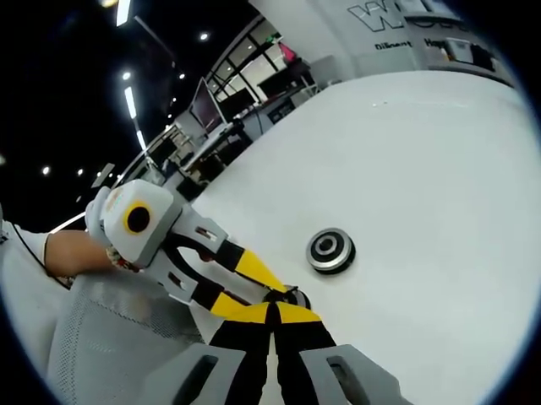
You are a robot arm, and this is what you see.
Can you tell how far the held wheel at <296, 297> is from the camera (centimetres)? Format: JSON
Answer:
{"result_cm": 13.0}
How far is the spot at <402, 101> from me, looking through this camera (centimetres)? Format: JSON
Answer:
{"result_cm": 27.8}
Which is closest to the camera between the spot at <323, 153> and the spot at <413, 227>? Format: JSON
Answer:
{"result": "spot at <413, 227>"}
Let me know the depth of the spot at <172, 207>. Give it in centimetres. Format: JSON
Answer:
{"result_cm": 13.6}
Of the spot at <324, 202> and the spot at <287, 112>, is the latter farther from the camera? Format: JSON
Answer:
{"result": true}
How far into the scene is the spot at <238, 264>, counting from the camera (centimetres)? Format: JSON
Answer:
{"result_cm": 13.8}
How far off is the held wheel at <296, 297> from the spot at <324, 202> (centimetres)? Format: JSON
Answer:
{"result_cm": 12.7}
